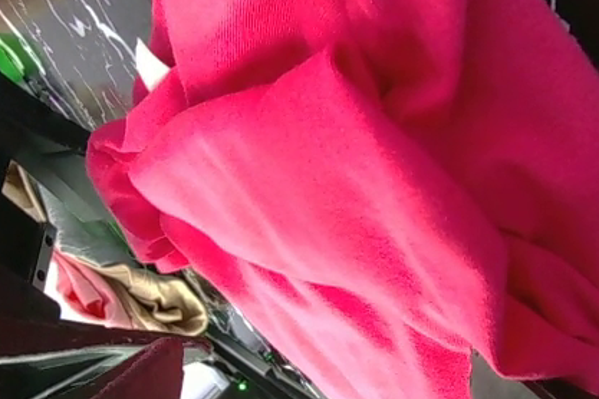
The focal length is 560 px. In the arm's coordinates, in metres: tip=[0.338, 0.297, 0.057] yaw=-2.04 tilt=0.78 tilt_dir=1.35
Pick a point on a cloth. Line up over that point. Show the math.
Cloth: pixel (427, 188)
Going straight down, the gripper lands at: (371, 300)
Offset right in the image ≈ 0.011 m
Offset up in the image ≈ 0.060 m
Image right, in the arm's axes = (cos(yaw), sin(yaw)) = (cos(-2.04), sin(-2.04)) = (-0.452, -0.892)
Image up, in the arm's axes = (-sin(yaw), cos(yaw)) = (0.892, -0.452)
Move = offset right × image right + offset up × image up = 0.011 × (-0.452, -0.892) + 0.060 × (0.892, -0.452) = (0.049, -0.037) m
Goal = tip + move = (0.338, 0.297) + (0.049, -0.037) = (0.387, 0.260) m
Distance to move = √(0.049² + (-0.037)²) = 0.061 m
Lined up before the move (within 0.02 m)? 0.061 ≥ 0.02, so no
